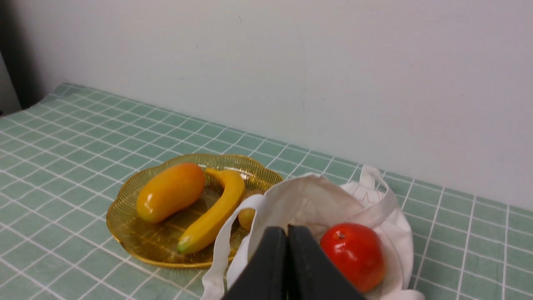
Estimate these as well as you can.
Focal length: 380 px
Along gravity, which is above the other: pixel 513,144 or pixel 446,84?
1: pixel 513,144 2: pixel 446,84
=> 2
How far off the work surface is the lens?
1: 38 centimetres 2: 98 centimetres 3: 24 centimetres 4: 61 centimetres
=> 1
